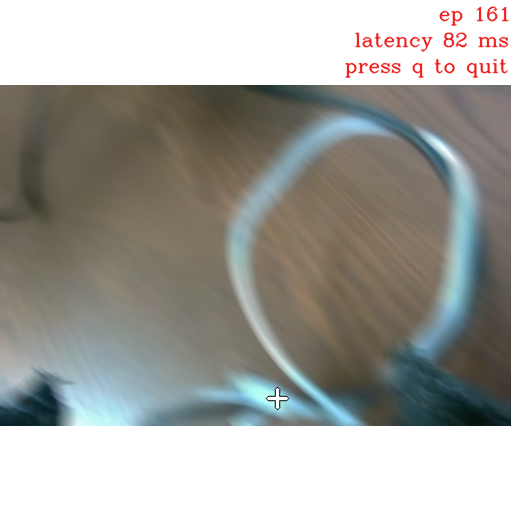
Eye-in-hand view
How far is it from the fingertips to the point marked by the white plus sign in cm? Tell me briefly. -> roughly 16 centimeters
